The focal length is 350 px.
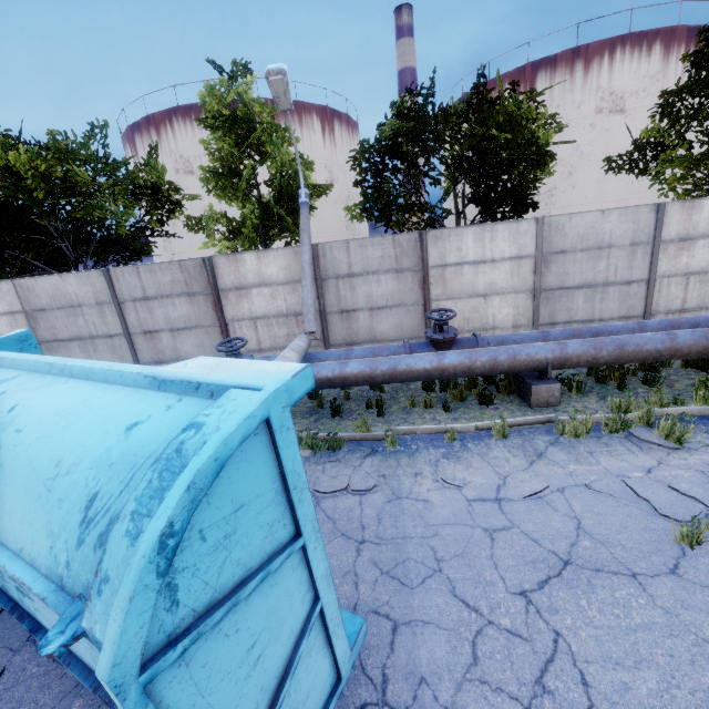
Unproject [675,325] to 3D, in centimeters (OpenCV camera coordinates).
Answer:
(688, -63, 761)

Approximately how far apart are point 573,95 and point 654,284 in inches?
2880

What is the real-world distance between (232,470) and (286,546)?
2.55 feet

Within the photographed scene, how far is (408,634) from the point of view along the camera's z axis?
339 cm

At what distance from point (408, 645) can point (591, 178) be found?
8102cm

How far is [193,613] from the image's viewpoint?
1.71 m

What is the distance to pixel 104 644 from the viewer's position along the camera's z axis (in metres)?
1.40

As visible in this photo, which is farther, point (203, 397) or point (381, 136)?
point (381, 136)

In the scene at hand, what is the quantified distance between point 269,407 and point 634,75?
8583 centimetres

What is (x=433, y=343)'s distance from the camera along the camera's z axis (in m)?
7.97

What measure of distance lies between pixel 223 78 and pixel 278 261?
329 inches

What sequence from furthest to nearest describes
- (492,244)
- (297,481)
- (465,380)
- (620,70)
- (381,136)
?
(620,70), (381,136), (492,244), (465,380), (297,481)

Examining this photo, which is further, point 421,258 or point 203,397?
point 421,258

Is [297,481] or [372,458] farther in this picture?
[372,458]

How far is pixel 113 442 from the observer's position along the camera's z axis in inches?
88.9

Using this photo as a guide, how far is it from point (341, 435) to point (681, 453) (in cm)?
544

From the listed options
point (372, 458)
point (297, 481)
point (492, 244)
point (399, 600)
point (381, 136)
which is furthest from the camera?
point (381, 136)

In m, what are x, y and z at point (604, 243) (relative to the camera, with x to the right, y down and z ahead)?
(6.39, -2.85, 9.07)

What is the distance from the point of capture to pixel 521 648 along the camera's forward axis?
317 cm

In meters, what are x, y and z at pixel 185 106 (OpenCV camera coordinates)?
(-30.26, -44.35, 63.50)

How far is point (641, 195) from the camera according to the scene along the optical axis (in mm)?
63094

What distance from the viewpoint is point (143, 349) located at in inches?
415

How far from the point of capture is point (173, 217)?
14.3 meters
